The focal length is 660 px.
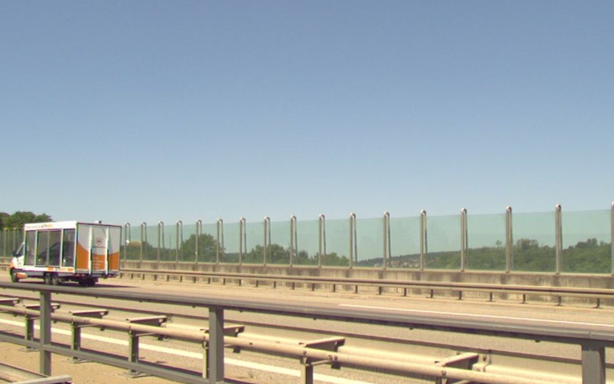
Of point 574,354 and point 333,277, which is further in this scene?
point 333,277

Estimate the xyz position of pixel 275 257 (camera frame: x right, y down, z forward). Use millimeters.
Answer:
(-1645, 3363, 34228)

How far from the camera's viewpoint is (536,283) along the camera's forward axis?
2374 cm

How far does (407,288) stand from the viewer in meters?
26.3

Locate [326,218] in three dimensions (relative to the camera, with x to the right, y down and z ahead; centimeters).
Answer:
(96, 127, 3190)

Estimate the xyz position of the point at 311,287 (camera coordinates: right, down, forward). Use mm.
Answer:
(223, 4561, 31819)

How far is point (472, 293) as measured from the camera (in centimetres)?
2424

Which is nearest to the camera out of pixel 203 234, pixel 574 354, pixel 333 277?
pixel 574 354

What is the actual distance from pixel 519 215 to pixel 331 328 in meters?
13.0

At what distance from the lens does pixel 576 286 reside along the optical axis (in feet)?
74.6

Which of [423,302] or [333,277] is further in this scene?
[333,277]

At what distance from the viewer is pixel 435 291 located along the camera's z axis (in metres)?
25.4

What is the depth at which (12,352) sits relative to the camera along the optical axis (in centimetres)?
884

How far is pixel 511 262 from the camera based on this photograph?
24.5 metres

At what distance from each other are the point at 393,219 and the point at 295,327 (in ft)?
51.2

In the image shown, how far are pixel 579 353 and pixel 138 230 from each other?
23.4 metres

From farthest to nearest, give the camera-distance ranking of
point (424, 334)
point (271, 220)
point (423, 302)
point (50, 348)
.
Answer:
point (271, 220) > point (423, 302) > point (424, 334) > point (50, 348)

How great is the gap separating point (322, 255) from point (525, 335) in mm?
18458

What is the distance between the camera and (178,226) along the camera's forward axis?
4008 cm

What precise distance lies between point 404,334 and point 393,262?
15.7 metres

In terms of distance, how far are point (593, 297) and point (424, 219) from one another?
8.18 m

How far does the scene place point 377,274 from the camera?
2897cm

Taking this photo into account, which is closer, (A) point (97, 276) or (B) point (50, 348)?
(B) point (50, 348)
